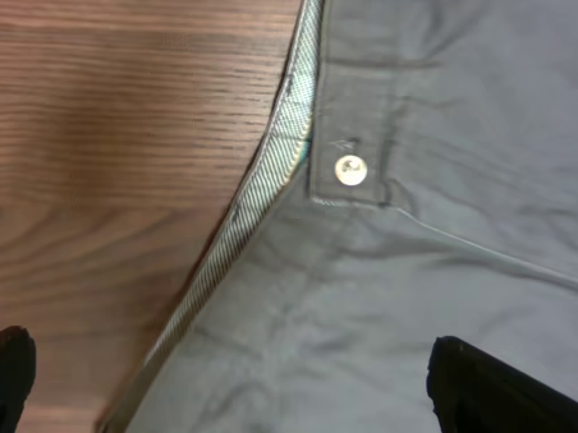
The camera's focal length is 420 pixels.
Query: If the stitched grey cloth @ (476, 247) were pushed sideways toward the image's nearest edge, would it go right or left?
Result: right
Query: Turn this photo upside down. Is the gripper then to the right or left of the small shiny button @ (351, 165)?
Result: right
